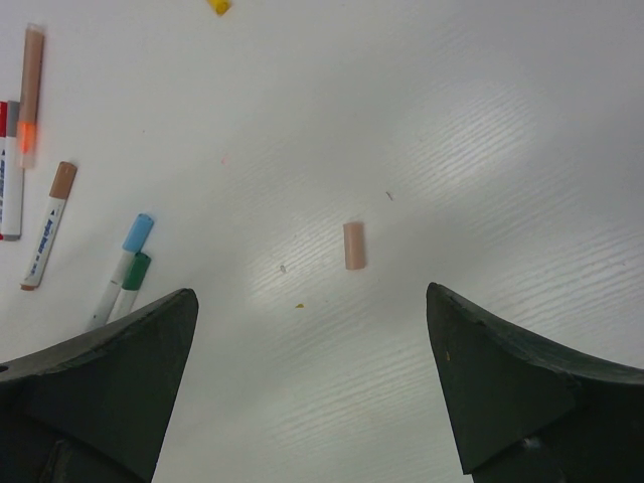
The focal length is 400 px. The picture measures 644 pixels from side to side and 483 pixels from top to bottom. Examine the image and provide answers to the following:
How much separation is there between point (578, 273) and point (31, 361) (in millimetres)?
259

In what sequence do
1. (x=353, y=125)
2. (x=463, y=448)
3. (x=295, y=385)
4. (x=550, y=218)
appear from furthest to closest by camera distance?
1. (x=295, y=385)
2. (x=353, y=125)
3. (x=550, y=218)
4. (x=463, y=448)

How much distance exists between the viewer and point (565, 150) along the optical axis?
9.05 inches

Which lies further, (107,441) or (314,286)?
(314,286)

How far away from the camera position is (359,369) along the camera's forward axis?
27.4 cm

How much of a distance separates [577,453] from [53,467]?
92 mm

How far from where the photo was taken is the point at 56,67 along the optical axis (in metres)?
0.329

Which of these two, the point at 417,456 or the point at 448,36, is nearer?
the point at 448,36

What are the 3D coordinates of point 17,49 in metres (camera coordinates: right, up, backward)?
(-0.264, 0.168, -0.339)

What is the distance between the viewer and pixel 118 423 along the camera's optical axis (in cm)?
9.3

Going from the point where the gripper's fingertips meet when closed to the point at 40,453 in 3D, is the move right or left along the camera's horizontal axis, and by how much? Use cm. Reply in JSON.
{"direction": "left", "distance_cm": 4.4}

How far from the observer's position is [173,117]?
301mm

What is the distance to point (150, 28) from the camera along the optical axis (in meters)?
0.301

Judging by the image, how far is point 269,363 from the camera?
294mm

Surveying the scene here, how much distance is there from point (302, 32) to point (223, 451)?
31.7cm

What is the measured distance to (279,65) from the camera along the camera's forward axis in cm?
27.5

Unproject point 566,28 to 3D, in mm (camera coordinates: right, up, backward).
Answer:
(139, 124, -226)

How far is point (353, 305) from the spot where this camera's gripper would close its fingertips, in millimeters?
127

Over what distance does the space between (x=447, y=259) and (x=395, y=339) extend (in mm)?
63

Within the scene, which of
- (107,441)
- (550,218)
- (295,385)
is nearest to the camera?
(107,441)

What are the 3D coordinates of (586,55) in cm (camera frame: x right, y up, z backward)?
(14.9, 10.7, -22.4)

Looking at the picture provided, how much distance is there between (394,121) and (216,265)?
0.539 feet

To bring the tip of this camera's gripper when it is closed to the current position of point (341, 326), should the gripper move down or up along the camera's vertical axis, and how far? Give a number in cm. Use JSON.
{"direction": "down", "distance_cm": 3.8}

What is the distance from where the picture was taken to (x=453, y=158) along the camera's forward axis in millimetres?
247

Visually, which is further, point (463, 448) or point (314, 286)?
point (314, 286)

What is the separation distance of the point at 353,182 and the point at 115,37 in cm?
22.6

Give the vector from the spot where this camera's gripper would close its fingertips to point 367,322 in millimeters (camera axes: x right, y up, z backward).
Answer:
(35, -34, -121)
